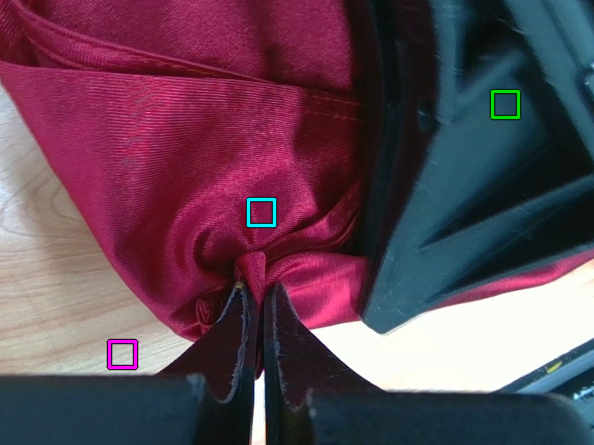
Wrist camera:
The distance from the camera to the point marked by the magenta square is 0.146 metres.
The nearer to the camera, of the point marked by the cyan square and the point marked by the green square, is the point marked by the green square.
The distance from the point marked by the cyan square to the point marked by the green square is 0.072 metres.
